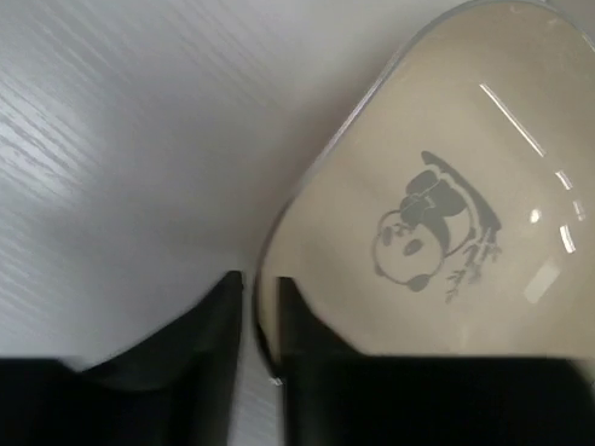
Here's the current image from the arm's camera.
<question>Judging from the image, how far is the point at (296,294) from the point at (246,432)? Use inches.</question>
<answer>That's roughly 3.2 inches.</answer>
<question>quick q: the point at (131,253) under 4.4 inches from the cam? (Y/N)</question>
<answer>N</answer>
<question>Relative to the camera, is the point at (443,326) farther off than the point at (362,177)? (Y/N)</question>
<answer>Y</answer>
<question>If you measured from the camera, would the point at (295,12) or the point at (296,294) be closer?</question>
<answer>It's the point at (296,294).</answer>
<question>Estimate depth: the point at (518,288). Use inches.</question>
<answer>Looks like 8.0 inches.</answer>
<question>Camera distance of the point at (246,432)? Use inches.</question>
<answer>That's 6.8 inches.</answer>
